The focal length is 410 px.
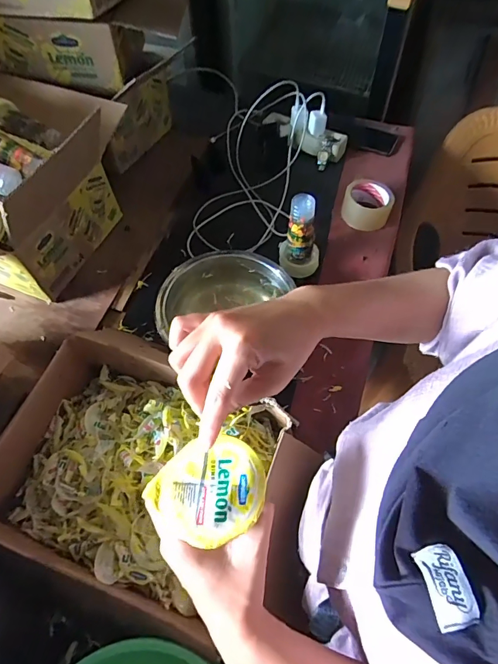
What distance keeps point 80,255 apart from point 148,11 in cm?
55.5

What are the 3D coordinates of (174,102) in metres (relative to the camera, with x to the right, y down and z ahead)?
(-0.205, -0.638, 1.173)

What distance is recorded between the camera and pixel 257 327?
0.879 feet

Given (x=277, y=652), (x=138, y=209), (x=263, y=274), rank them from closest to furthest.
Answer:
1. (x=277, y=652)
2. (x=263, y=274)
3. (x=138, y=209)

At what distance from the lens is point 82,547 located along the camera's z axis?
485 mm

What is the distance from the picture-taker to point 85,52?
2.660 ft

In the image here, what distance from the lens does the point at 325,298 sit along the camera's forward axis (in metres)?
0.305

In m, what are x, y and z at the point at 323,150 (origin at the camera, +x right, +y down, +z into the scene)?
(0.174, -0.418, 0.946)

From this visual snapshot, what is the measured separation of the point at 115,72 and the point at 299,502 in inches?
34.07

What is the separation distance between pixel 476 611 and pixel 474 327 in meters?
0.213

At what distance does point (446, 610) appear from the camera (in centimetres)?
17.4

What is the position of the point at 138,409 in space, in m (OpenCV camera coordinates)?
(-0.149, 0.106, 0.559)

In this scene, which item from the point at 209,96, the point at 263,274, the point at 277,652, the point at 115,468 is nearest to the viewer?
the point at 277,652

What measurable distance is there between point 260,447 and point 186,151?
0.665 metres

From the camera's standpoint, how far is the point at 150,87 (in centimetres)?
90.6

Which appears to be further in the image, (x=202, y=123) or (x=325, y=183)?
(x=202, y=123)

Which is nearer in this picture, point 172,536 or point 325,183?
point 172,536

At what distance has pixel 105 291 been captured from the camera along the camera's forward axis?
77.1cm

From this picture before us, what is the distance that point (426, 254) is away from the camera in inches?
46.66

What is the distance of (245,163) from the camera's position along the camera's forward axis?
89.1 centimetres

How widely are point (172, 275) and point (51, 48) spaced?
519 mm

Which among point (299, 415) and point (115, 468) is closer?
point (115, 468)

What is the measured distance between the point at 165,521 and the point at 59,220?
1.912ft
